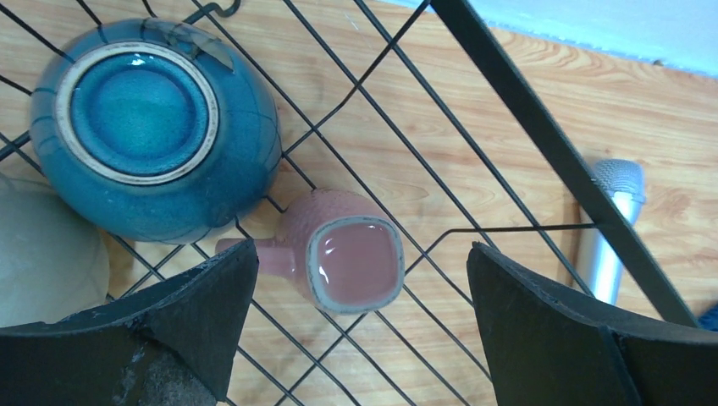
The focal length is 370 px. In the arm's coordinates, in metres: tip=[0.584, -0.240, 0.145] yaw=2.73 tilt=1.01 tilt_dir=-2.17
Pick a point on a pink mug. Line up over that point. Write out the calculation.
Pink mug: at (333, 251)
Going straight down, the gripper lands at: (356, 248)
Offset right in the picture ≈ -0.010 m
Offset up in the picture ≈ -0.002 m
Picture right, in the arm's axes = (cos(yaw), sin(yaw)) = (cos(2.73), sin(2.73)) = (-0.916, 0.400)
Picture up, in the arm's axes = (-sin(yaw), cos(yaw)) = (-0.400, -0.916)
Move = offset right × picture right + offset up × picture up = -0.010 × (-0.916, 0.400) + (-0.002) × (-0.400, -0.916) = (0.010, -0.002) m
Target = tip + move = (0.584, -0.240) + (0.010, -0.002) = (0.594, -0.242) m
Distance to move = √(0.010² + (-0.002)²) = 0.010 m
Lined up to begin with (within 0.02 m)? 0.010 < 0.02, so yes
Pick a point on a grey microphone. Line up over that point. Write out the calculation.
Grey microphone: at (616, 172)
Going straight down, the gripper lands at: (356, 248)
Offset right in the picture ≈ 0.242 m
Offset up in the picture ≈ 0.060 m
Picture right, in the arm's axes = (cos(yaw), sin(yaw)) = (cos(2.73), sin(2.73)) = (-0.916, 0.400)
Picture up, in the arm's axes = (-sin(yaw), cos(yaw)) = (-0.400, -0.916)
Move = offset right × picture right + offset up × picture up = 0.242 × (-0.916, 0.400) + 0.060 × (-0.400, -0.916) = (-0.246, 0.042) m
Target = tip + move = (0.584, -0.240) + (-0.246, 0.042) = (0.338, -0.198) m
Distance to move = √((-0.246)² + 0.042²) = 0.250 m
Lined up to begin with (within 0.02 m)? 0.250 ≥ 0.02, so no
